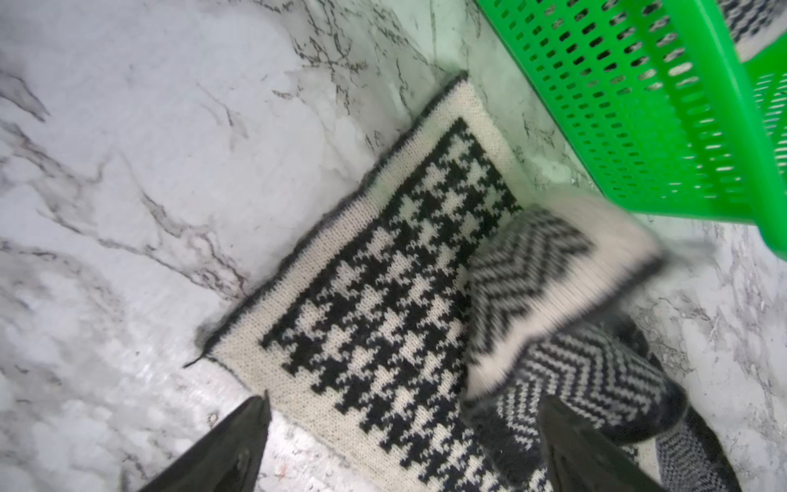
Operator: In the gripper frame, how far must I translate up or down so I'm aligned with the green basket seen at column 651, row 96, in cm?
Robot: up by 9.0
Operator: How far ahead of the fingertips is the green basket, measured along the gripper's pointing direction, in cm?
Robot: 10.4
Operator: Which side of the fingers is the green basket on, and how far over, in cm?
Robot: right by 13.7
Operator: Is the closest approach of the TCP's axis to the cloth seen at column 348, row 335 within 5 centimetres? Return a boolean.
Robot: true
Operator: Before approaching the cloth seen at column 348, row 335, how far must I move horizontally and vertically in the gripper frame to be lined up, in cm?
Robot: left by 2.7, down by 2.1
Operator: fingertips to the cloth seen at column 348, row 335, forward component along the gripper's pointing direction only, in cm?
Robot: 5.5
